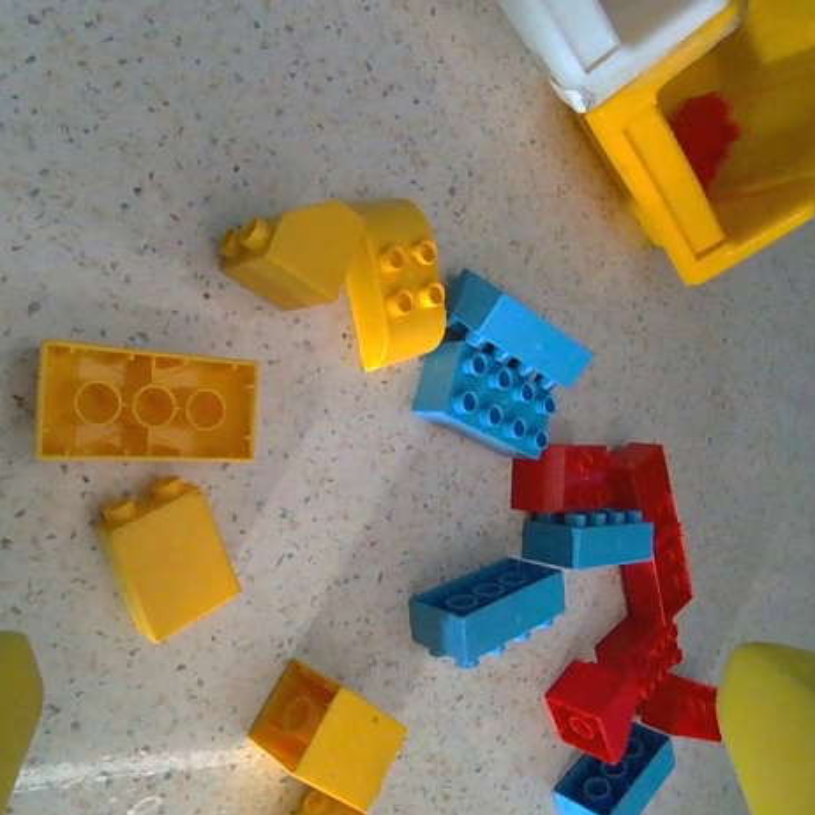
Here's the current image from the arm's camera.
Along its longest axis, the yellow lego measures 0.049 metres.
